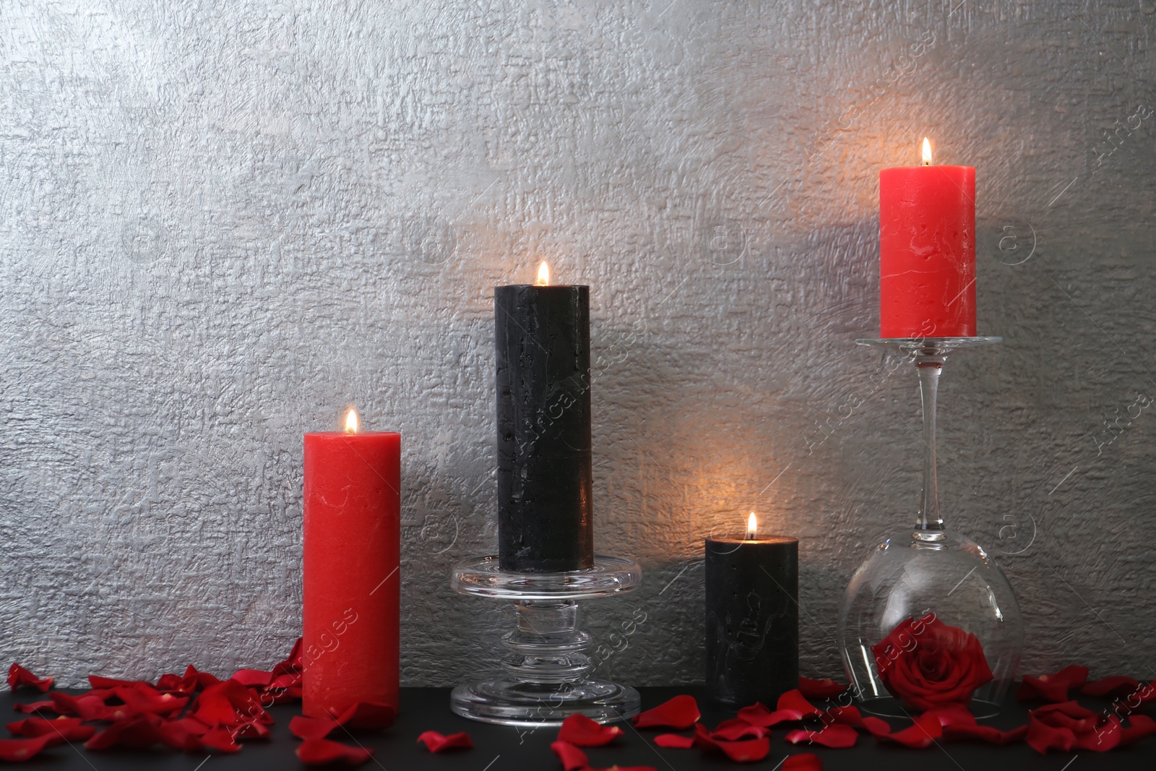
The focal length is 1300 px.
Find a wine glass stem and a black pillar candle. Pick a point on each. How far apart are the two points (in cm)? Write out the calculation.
Wine glass stem: at (930, 474), depth ≈ 73.9 cm
Black pillar candle: at (545, 428), depth ≈ 71.1 cm
Offset in the image plane ≈ 22.0 cm
Depth offset = 73.9 − 71.1 = 2.8 cm
Straight-line distance = √(offset in the image plane² + depth offset²) = √(22.0² + 2.8²) = 22.2 cm
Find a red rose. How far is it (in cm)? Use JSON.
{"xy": [930, 664], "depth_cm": 71.0}
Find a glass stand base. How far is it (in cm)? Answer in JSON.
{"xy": [545, 645], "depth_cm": 72.6}
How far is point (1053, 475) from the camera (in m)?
0.801
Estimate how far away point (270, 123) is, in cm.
80.0
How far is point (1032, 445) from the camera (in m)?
0.802
